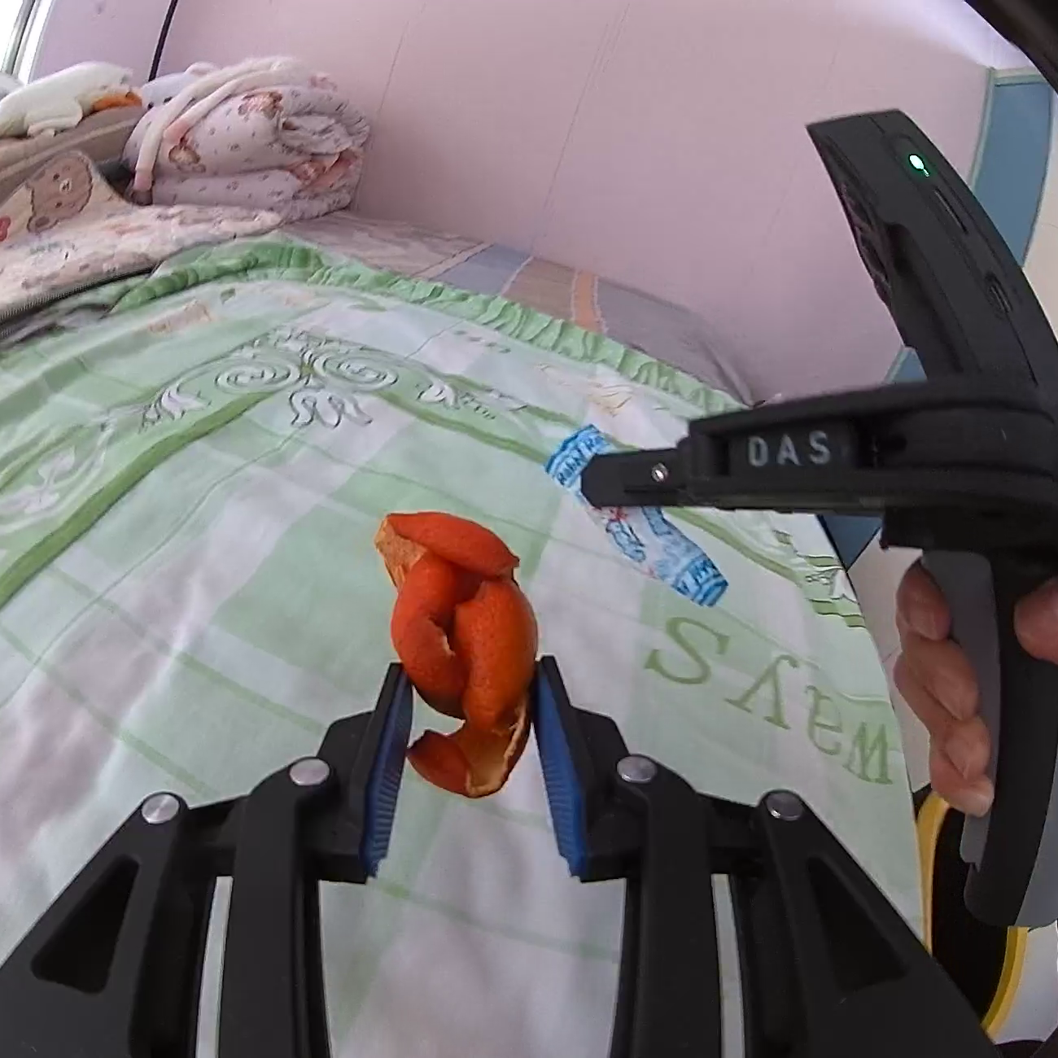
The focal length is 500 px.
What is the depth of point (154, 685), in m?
0.166
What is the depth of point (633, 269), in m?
1.247
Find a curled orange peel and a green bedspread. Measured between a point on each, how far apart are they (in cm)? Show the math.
Curled orange peel: pixel (461, 618), depth: about 11.3 cm
Green bedspread: pixel (100, 570), depth: about 19.4 cm
Difference across the image: about 17.7 cm
Depth difference = 19.4 - 11.3 = 8.1 cm
Straight-line distance = sqrt(difference across the image^2 + depth difference^2) = sqrt(17.7^2 + 8.1^2) = 19.5 cm
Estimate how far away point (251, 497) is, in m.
0.257
